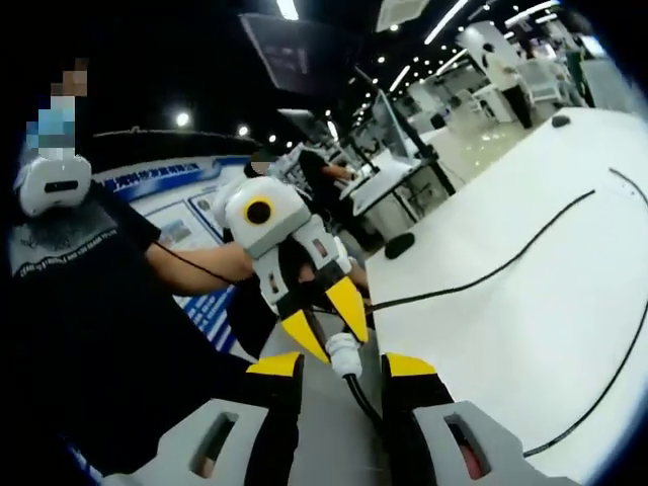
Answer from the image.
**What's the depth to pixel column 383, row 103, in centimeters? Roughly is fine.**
It's about 51 centimeters away.

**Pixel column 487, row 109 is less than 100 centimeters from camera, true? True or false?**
False.

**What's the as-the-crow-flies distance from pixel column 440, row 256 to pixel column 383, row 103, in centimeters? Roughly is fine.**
Straight line: 46 centimeters.

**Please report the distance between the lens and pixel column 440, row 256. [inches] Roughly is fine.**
It's 17 inches away.

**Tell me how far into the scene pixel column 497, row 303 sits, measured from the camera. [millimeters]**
The depth is 242 millimeters.

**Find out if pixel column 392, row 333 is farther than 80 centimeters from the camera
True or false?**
False.

